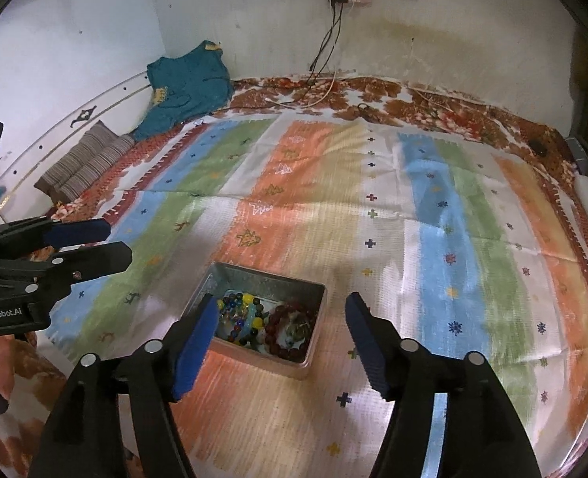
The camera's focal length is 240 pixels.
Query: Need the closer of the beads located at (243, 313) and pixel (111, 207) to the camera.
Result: The beads located at (243, 313)
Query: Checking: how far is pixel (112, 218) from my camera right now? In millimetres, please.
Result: 447 mm
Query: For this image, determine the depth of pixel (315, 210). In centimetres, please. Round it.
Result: 40 cm
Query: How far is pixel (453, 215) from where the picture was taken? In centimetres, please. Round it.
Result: 37 cm
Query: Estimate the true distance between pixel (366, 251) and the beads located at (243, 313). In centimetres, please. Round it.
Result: 20 cm
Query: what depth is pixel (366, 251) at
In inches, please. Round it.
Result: 14 in
